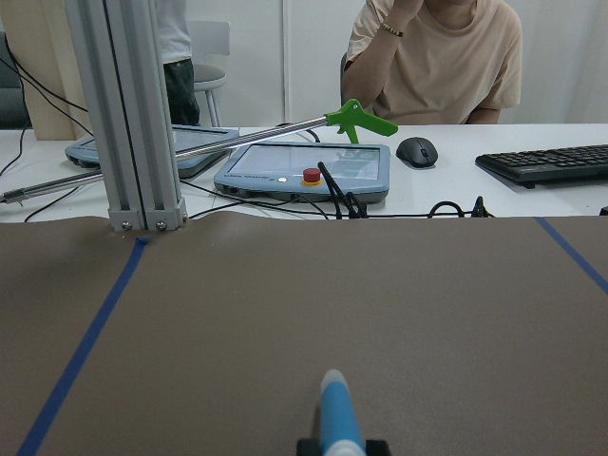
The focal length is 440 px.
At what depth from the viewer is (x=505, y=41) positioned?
3.808 feet

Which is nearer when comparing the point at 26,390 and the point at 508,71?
the point at 26,390

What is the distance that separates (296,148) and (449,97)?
58.2cm

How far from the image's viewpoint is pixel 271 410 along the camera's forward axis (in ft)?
0.841

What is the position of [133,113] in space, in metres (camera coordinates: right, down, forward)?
(-0.146, -0.096, 0.374)

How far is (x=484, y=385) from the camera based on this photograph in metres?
0.273

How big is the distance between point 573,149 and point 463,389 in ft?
2.627

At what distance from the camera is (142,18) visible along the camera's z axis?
34.3cm

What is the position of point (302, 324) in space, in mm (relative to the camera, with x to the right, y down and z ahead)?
(-1, 72, 322)

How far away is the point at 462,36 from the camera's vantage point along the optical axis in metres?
1.147

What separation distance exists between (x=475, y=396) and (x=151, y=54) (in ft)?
1.130

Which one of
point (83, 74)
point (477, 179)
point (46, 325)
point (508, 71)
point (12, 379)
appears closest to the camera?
point (12, 379)

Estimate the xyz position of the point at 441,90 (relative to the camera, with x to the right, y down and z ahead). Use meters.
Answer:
(0.383, -0.380, 1.224)

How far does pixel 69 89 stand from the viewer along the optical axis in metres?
0.994

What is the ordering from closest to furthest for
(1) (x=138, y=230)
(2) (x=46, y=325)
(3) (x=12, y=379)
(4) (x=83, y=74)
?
(3) (x=12, y=379), (2) (x=46, y=325), (4) (x=83, y=74), (1) (x=138, y=230)

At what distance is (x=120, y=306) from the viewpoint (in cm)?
33.9

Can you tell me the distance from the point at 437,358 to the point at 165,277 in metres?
0.225

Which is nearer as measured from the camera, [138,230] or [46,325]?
[46,325]

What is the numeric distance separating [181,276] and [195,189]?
43.2cm

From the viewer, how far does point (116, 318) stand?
327 millimetres

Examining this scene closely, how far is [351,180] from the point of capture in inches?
28.98

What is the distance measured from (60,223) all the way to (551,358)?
0.454 meters

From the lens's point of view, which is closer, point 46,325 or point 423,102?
point 46,325
